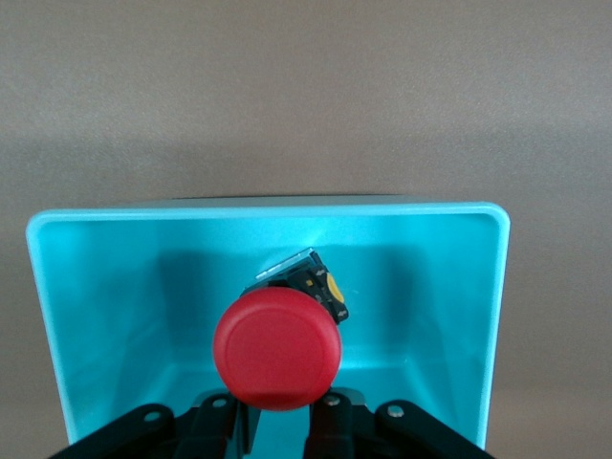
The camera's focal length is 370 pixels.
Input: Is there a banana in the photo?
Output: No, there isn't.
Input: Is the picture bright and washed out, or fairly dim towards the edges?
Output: It is fairly dim towards the edges, with darker corners.
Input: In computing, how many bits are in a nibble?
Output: Four bits
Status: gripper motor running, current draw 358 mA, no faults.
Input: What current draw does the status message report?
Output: The status message reports a current draw of 358 mA.
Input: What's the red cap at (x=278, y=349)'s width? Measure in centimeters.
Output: About 3.7 centimetres.
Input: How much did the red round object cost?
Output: I can't tell its price from a photo.
